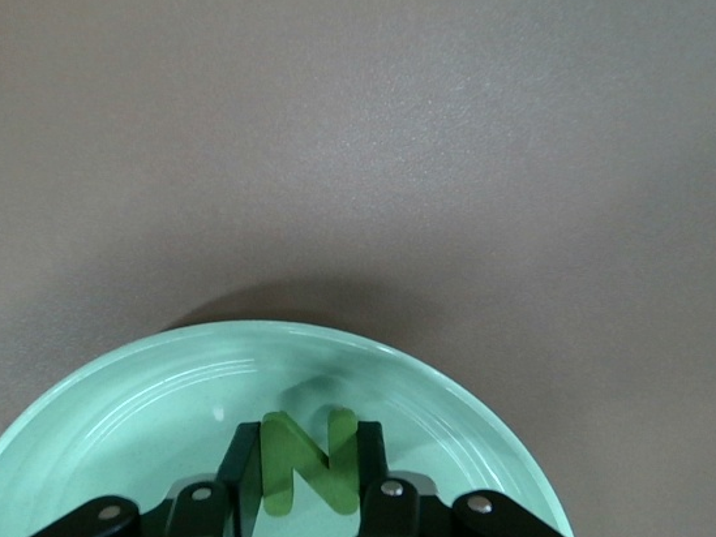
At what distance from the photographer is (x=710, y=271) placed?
0.560 ft

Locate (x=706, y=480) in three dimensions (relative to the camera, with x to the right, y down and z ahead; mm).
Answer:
(121, 74, 178)

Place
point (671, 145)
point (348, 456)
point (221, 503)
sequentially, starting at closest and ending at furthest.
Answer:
point (221, 503) < point (348, 456) < point (671, 145)

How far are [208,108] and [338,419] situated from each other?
10.7 centimetres

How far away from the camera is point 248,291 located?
0.553 ft

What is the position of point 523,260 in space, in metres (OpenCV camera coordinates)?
(0.055, -0.003, 0.169)

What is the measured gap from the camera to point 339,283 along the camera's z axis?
16.9 cm

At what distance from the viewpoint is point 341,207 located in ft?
0.546

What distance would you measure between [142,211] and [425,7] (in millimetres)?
114

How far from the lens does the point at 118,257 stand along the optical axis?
167 mm

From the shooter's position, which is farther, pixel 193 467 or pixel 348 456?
pixel 193 467

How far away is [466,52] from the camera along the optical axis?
0.163 metres

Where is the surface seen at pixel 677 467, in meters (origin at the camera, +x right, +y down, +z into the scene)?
(0.111, 0.069, 0.177)

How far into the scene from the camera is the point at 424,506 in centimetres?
11.8

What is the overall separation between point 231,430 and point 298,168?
0.295ft

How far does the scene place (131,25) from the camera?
0.160m

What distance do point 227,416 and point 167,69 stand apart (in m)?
0.116

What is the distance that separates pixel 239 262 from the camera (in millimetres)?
167

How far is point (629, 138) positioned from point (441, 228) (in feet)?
0.222

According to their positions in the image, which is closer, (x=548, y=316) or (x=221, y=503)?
(x=221, y=503)

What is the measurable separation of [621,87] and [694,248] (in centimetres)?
5.8

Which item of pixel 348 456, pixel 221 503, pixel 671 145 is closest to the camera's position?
pixel 221 503

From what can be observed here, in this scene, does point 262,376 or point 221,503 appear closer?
point 221,503
